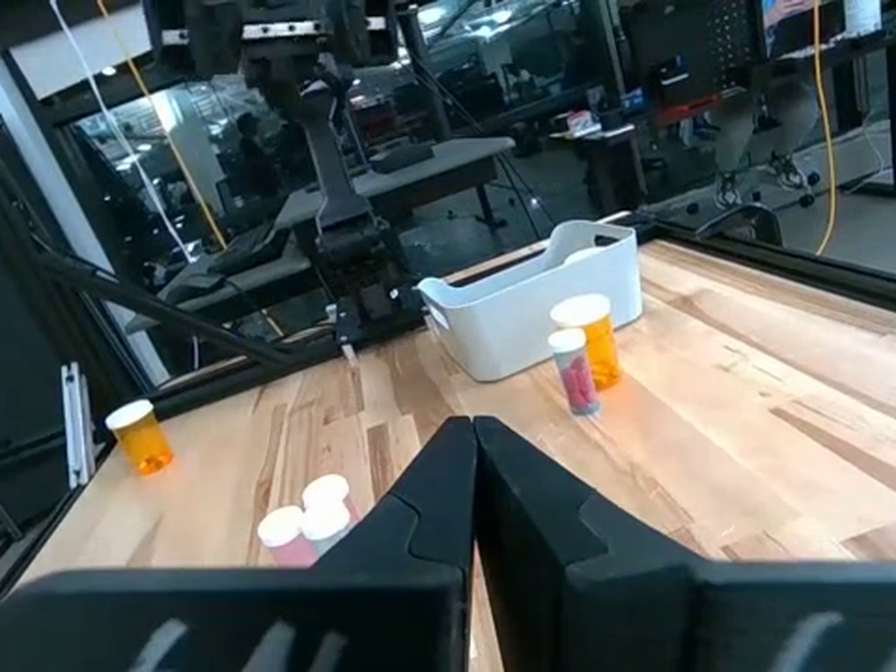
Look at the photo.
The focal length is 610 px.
Input: If a tag for the gripper must sit beside it facing away from the small cap seen at <279, 531>, should it go on the gripper's right or left side?
Output: right
Input: To centre the small cap seen at <279, 531> in a zoomed-in view, which direction should the view window pan, left or right?
Output: left
